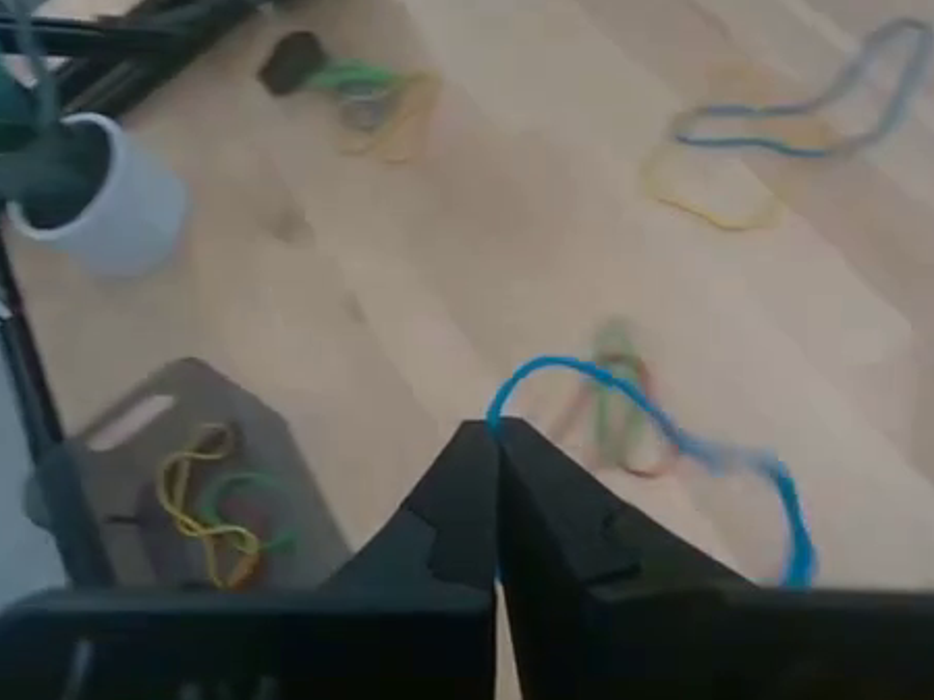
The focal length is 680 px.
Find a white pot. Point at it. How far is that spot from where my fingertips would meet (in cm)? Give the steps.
Where the fingertips would meet: pixel (474, 465), depth ≈ 10.9 cm
White pot: pixel (119, 237), depth ≈ 46.1 cm
Forward = object depth - fingertip depth = 46.1 - 10.9 = 35.2 cm
Right of the fingertips ≈ -20.9 cm
Down from the fingertips ≈ -9.5 cm
Distance = sqrt(forward^2 + right^2 + down^2) = sqrt(35.2^2 + (-20.9)^2 + (-9.5)^2) = 42.0 cm
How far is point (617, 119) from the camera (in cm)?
42.0
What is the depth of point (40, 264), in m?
0.537
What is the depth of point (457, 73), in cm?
46.7
